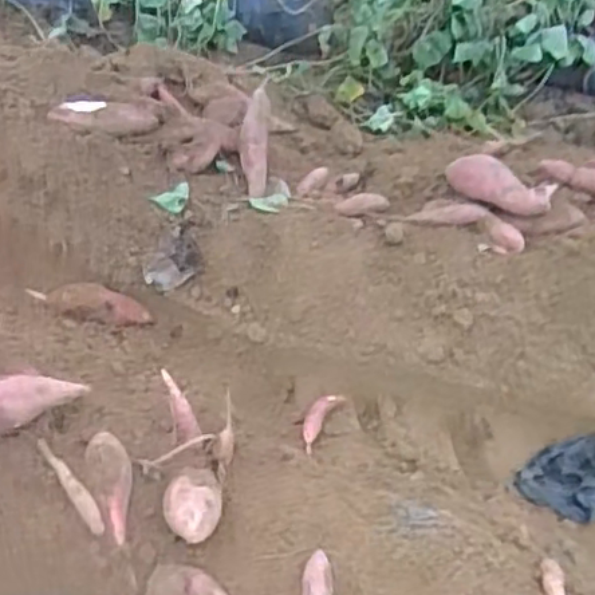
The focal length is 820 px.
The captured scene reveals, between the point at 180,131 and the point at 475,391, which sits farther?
the point at 180,131

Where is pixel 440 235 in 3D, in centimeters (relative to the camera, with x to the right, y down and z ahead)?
(27.5, -12.3, 162.9)

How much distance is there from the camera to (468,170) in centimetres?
170.8

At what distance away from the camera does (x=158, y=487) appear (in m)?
1.300

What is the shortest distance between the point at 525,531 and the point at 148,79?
3.880 ft

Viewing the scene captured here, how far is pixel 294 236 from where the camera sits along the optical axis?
1.678 m

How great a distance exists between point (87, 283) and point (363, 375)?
0.580 m

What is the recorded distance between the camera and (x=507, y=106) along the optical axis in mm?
2185

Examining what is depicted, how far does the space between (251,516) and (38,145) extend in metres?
0.875

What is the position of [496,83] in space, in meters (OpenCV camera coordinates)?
(0.511, -0.556, 2.166)

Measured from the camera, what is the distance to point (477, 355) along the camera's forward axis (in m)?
1.523

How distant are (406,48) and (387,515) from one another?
134.7cm

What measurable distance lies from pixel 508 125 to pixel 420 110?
265mm

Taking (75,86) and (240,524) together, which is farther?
(75,86)

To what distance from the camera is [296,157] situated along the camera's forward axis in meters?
1.964

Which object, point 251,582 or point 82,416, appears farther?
point 82,416

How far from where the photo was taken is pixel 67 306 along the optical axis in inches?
63.65

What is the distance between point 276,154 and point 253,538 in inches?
41.28

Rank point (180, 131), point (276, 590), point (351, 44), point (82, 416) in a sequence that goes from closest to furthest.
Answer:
point (276, 590) < point (82, 416) < point (180, 131) < point (351, 44)

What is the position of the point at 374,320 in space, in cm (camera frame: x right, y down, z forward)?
(14.3, 4.3, 157.7)

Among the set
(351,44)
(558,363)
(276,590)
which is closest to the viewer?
(276,590)

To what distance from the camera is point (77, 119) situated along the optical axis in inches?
64.96

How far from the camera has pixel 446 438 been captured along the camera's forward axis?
1.561m
